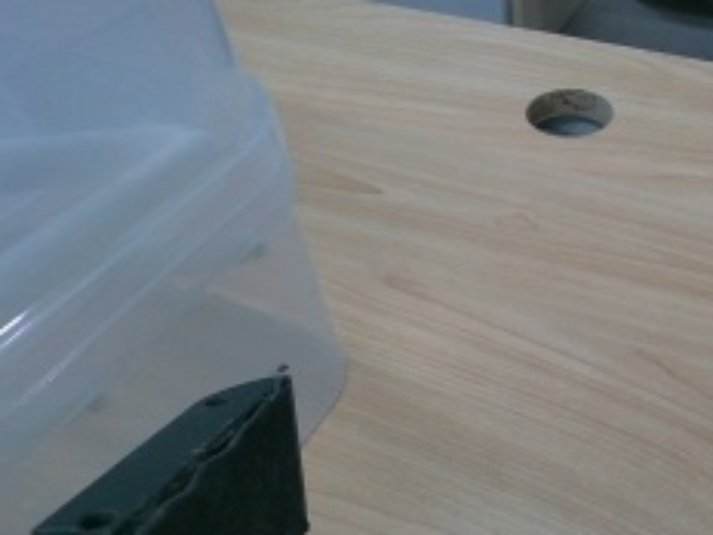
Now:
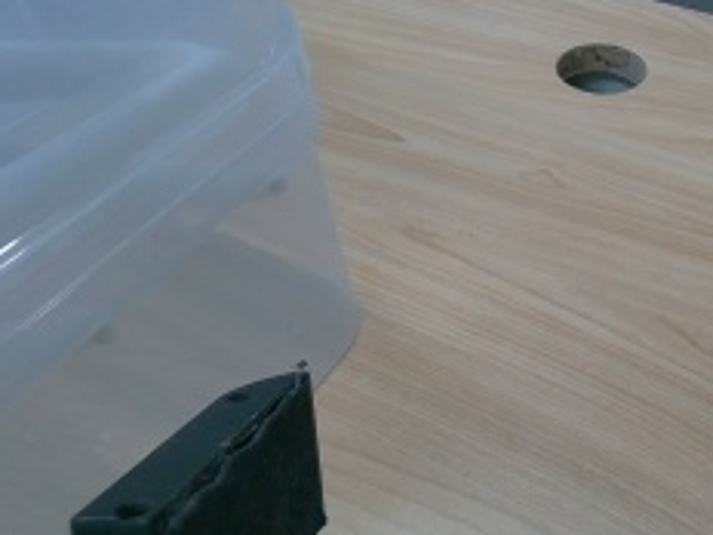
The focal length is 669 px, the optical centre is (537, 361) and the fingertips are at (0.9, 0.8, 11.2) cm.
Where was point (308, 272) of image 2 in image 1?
[294, 327]
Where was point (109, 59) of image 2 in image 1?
[98, 147]
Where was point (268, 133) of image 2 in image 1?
[249, 202]
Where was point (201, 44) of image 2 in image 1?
[181, 126]
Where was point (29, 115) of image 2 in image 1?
[24, 203]
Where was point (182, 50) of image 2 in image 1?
[164, 134]
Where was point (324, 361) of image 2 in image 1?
[313, 409]
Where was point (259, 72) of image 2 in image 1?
[238, 146]
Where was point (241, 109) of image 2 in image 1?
[222, 182]
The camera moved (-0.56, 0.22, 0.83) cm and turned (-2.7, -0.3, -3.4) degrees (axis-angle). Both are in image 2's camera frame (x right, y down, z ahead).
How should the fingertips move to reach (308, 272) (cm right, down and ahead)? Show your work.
In image 1: (294, 327)
Lens distortion: small
With the camera's turn undone = (294, 327) rotated by (2.7, 0.3, 3.4) degrees = (300, 281)
Disparity in y = 281 - 272 = 9 px, too small to triangulate
Depth ≈ 21.2 cm
Right of the camera = (x - centre x) · depth / focal length = (308 - 537) · 21.2 / 669 = -7.3 cm
Down from the camera = (y - centre y) · depth / focal length = (272 - 361) · 21.2 / 669 = -2.8 cm
From the fingertips = (right, down, depth) - fingertips = (-7.3, -2.8, 21.2) - (0.9, 0.8, 11.2) = (-8.2, -3.6, 10.0) cm
Between the fingers? no
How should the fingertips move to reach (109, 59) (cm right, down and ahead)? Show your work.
In image 1: (98, 147)
Lens distortion: small
With the camera's turn undone = (98, 147) rotated by (2.7, 0.3, 3.4) degrees = (110, 86)
Disparity in y = 86 - 59 = 27 px
Pixels from centre = 86 - 361 = -275 px
Depth = (focal length · move down - pixels from centre · move ahead) / disparity = (669 · 0.22 - (-275) · 0.83) / 27 = (147.18 - (-228.25)) / 27 = 375.43 / 27 = 13.9 cm
Right of the camera = (x - centre x) · depth / focal length = (109 - 537) · 13.9 / 669 = -8.9 cm
Down from the camera = (y - centre y) · depth / focal length = (59 - 361) · 13.9 / 669 = -6.3 cm
From the fingertips = (right, down, depth) - fingertips = (-8.9, -6.3, 13.9) - (0.9, 0.8, 11.2) = (-9.8, -7.1, 2.7) cm
Between the fingers? no
